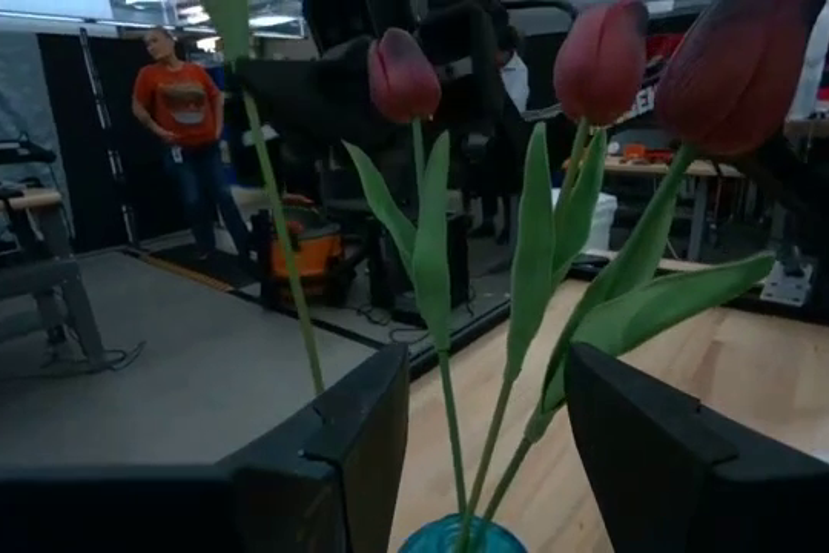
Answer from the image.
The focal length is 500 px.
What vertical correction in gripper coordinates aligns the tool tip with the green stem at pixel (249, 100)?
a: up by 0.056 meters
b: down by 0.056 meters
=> a
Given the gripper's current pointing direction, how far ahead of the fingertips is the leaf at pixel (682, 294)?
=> 0.017 meters.
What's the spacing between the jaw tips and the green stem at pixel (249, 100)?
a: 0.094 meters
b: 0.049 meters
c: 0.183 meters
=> c
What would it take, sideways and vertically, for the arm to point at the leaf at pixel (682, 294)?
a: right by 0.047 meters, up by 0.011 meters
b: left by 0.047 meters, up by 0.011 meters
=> a
